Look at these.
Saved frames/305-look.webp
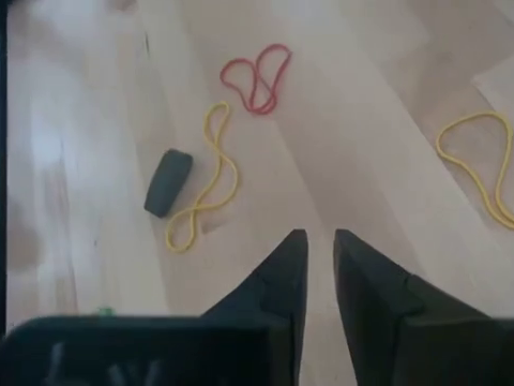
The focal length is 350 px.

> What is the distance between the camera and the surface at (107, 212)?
Somewhere near 348 mm.
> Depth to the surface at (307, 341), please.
229 mm or so.
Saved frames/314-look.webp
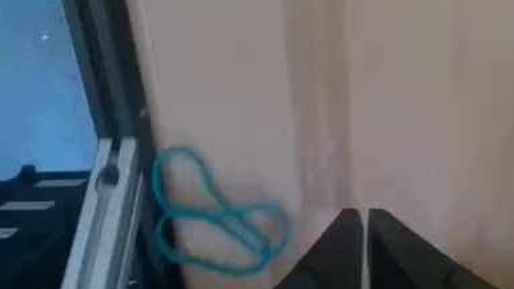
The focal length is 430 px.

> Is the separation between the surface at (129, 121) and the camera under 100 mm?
no
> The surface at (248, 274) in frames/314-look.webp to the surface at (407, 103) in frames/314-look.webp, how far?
It's about 125 mm.
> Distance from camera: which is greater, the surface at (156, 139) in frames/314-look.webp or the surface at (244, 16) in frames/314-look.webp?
Farther: the surface at (156, 139) in frames/314-look.webp
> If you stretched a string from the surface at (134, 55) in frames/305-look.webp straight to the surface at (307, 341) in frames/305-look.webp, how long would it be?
Estimated: 362 mm.
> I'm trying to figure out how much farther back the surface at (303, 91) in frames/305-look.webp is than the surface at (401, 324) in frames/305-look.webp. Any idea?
Estimated 233 mm.
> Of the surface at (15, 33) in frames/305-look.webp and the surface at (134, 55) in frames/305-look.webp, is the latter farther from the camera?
no
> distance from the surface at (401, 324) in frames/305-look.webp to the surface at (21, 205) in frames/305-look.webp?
I'd say 455 mm.
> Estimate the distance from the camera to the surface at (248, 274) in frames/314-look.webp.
It's roughly 236 mm from the lens.
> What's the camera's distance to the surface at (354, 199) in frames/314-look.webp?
It's about 207 mm away.
